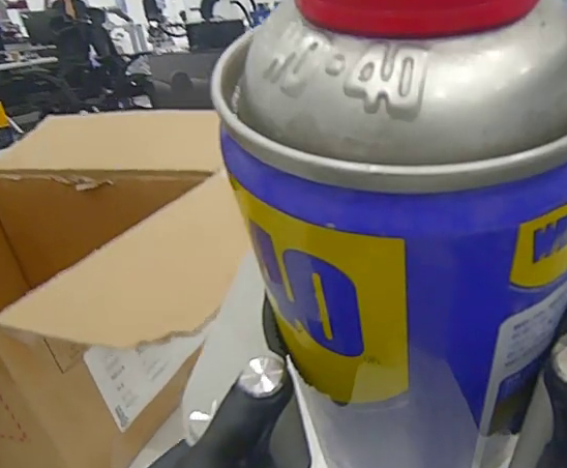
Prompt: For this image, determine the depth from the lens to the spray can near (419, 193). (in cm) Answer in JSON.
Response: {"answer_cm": 6.0}

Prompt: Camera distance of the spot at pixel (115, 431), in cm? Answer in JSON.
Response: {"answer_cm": 37.9}

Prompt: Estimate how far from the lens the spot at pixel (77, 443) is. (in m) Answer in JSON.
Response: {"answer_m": 0.354}

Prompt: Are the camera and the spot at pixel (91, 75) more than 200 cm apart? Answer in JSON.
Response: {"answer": true}

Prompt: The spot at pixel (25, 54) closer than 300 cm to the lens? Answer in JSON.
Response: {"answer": false}

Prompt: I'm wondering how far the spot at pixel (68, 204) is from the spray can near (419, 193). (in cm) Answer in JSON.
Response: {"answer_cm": 55.9}

